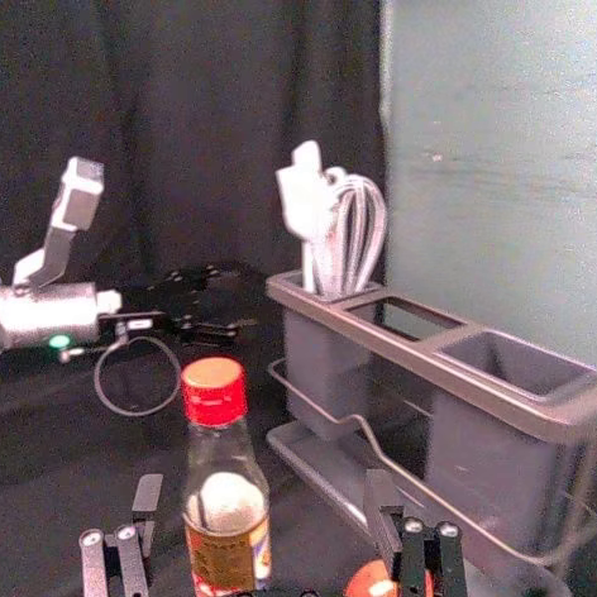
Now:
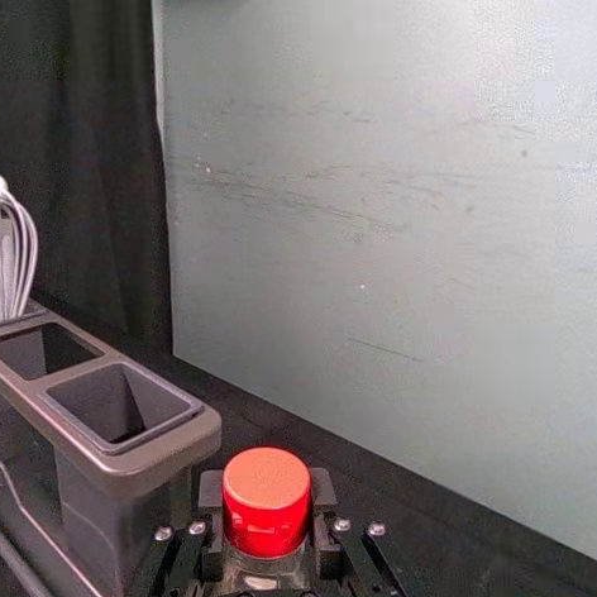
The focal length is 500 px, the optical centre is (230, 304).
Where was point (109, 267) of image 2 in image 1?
hidden
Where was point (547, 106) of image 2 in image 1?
out of view
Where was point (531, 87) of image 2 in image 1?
out of view
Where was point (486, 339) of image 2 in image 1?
out of view
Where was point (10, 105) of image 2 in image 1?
[251, 109]
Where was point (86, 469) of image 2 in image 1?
[513, 418]
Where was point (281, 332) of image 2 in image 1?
[515, 324]
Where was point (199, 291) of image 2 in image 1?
[417, 282]
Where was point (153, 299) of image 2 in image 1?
hidden
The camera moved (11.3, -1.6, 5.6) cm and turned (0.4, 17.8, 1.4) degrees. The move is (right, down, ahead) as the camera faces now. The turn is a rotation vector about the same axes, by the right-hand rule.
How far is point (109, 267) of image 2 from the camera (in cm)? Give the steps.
In image 1: hidden, so can't triangulate
Depth by eye ≈ 100.7 cm
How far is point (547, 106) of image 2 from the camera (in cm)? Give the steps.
In image 1: out of view, so can't triangulate
Depth by eye ≈ 54.1 cm
